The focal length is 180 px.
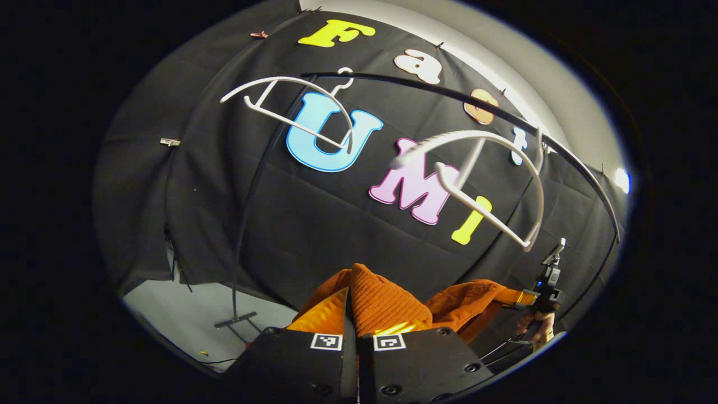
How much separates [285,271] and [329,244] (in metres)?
0.30

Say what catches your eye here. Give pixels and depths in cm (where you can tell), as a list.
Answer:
- dark rail [450, 93]: 20.0 cm
- pale floor [185, 302]
- orange knit garment [386, 302]: 9.6 cm
- thin dark stand pole [244, 214]: 43.9 cm

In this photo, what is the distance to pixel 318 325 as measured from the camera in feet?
0.25

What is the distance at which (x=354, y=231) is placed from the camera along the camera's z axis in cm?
73.0

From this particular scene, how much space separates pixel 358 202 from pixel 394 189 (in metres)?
0.15

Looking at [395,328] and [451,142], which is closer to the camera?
[395,328]

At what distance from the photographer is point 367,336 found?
66 millimetres

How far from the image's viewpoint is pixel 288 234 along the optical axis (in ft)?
2.33

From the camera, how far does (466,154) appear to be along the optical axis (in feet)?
2.23

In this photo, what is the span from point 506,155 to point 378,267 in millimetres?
944

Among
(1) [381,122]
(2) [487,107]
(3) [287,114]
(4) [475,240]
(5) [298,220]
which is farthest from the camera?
(4) [475,240]

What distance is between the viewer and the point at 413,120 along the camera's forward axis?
618mm

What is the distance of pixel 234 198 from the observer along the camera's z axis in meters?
0.66

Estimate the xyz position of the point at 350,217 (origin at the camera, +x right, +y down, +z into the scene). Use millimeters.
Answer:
(-30, 59, 708)

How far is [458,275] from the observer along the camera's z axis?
89.6 cm

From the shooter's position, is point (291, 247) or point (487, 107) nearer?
point (487, 107)

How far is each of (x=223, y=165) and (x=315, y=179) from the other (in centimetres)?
43.6

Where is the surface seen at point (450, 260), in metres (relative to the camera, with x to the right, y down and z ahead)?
(0.501, 0.341, 0.842)
